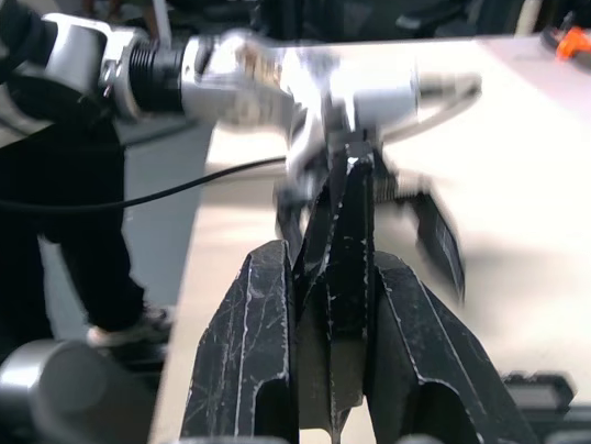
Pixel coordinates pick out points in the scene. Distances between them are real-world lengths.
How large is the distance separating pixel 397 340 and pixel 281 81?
24.9cm

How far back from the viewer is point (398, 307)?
0.069 metres

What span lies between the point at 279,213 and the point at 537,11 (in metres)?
1.534

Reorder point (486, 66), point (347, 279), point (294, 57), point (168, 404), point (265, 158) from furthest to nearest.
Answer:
1. point (486, 66)
2. point (265, 158)
3. point (294, 57)
4. point (168, 404)
5. point (347, 279)

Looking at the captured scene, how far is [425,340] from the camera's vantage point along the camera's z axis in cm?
6.4

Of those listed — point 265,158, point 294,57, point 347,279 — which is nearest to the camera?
point 347,279

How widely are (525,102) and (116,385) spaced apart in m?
0.518

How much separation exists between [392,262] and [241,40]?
260mm

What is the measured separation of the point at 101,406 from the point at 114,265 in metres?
0.570

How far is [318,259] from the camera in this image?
7.6cm

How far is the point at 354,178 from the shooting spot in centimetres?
6.9

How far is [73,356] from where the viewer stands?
0.370m

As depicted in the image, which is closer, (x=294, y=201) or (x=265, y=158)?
(x=294, y=201)

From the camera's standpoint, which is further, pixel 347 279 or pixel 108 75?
pixel 108 75

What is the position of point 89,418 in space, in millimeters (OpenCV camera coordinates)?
(-168, 160, 352)

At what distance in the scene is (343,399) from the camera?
0.257 ft

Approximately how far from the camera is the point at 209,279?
28.9 cm

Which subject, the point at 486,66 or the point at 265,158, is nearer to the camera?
the point at 265,158

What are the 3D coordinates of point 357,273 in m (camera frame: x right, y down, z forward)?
(0.010, 0.008, 0.071)

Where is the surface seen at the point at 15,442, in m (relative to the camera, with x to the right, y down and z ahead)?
(-0.220, 0.173, 0.340)

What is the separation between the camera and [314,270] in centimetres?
7.5

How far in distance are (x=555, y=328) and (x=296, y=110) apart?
20.1 cm

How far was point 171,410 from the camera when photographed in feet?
0.725
